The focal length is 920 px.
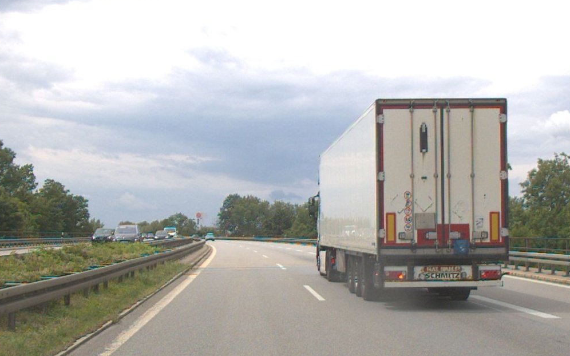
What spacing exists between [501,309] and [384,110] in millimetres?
4862

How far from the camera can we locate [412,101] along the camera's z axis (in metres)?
17.2

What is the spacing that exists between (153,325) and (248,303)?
506 cm

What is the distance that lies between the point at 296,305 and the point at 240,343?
7182 millimetres

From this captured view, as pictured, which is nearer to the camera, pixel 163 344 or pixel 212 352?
pixel 212 352

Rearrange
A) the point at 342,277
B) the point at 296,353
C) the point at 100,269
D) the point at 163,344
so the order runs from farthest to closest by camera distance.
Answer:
the point at 342,277 > the point at 100,269 > the point at 163,344 > the point at 296,353

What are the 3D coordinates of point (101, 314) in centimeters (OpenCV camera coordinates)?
(-331, 235, 1652)

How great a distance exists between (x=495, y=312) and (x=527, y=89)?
418 centimetres

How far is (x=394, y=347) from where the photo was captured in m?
12.9

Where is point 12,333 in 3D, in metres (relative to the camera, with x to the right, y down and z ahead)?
(-3.72, 2.03, 12.46)

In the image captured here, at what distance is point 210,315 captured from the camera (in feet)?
60.6

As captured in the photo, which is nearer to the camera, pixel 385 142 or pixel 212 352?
pixel 212 352

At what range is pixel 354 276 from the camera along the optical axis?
2313 cm

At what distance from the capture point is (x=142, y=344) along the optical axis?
43.8 ft

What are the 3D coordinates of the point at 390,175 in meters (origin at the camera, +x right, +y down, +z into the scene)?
(1.93, -0.03, 17.07)

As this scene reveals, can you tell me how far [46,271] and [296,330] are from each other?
4.58 meters

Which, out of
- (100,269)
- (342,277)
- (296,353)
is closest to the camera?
(296,353)

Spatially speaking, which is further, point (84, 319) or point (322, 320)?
point (322, 320)

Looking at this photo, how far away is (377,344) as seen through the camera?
1337cm

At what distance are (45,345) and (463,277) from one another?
8.45 metres

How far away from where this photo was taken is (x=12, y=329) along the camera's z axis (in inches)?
495

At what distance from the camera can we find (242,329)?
1549 cm

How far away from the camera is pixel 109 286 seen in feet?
70.4
